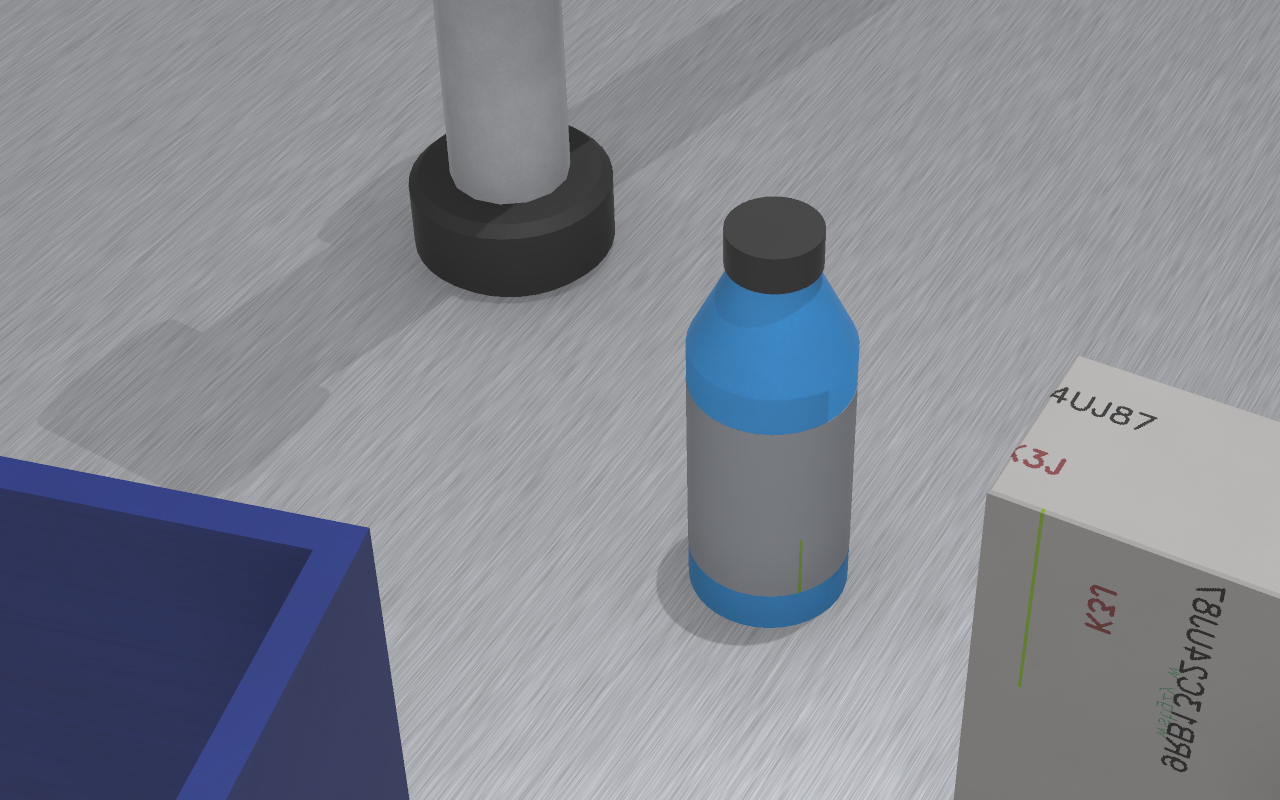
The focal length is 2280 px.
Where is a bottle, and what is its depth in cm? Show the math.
Location: (771, 423)
Opposite edges: (686, 412), (855, 412)
Span in pixels = 855 − 686 = 169 px
Actual span ≈ 5.2 cm
Distance from the camera = focal length × actual span ÷ span in pixels = 2280 × 5.2 ÷ 169 = 70.2 cm
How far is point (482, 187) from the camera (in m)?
0.853
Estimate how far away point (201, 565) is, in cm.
47.7
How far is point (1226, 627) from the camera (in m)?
0.555
